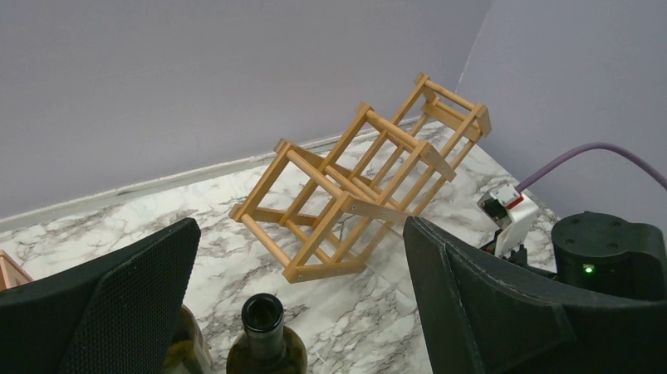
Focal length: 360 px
Query: Which side of the fingers is the bottle at pixel <267, 352> on, and how far over? (Unit: cm)
Result: 3.2 centimeters to the left
